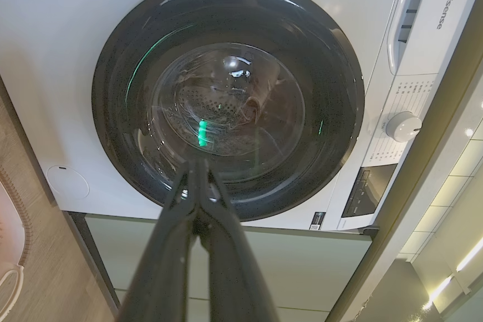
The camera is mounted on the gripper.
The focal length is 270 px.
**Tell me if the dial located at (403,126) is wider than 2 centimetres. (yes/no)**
Yes

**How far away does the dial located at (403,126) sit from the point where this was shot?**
45.7 centimetres

